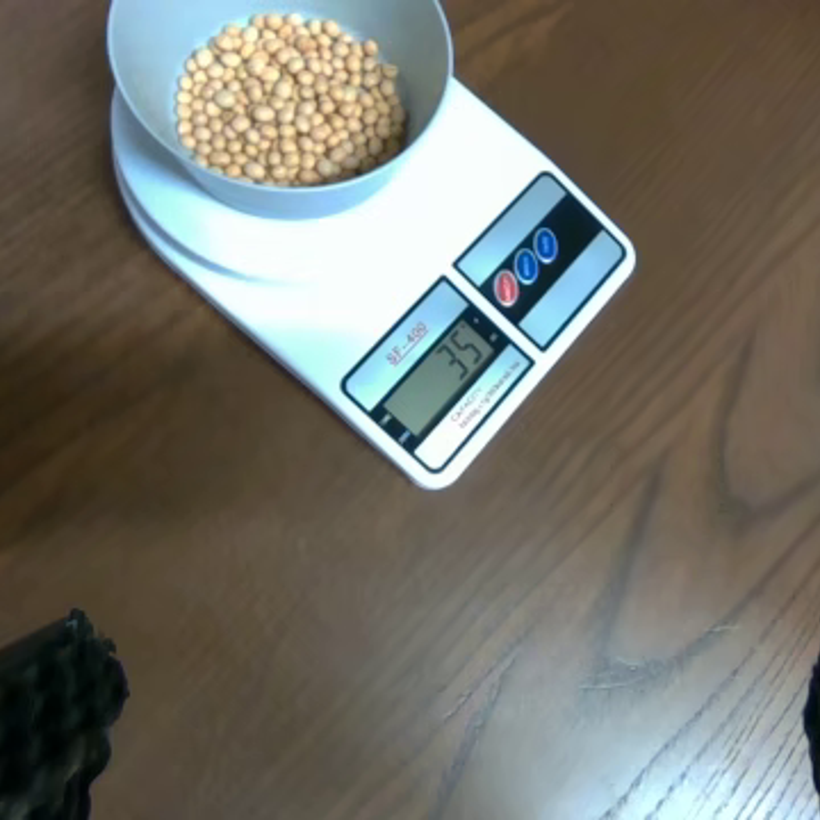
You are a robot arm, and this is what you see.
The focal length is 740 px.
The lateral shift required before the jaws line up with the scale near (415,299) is 1 inch left.
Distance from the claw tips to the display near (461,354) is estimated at 9 inches.
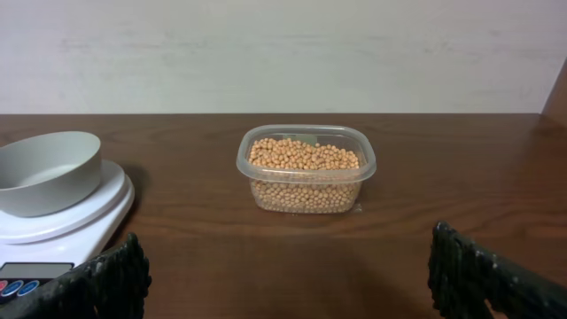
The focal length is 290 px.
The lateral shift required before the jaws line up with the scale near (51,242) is 9 inches left.
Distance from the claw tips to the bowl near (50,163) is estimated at 15 inches.
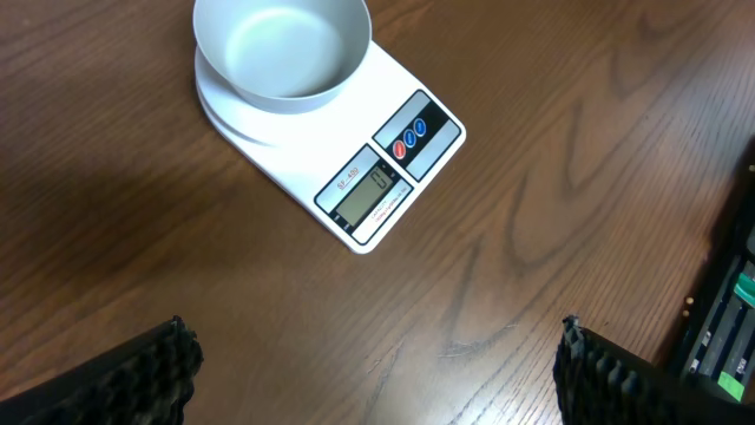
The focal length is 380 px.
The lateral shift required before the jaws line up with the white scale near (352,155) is 1 inch left.
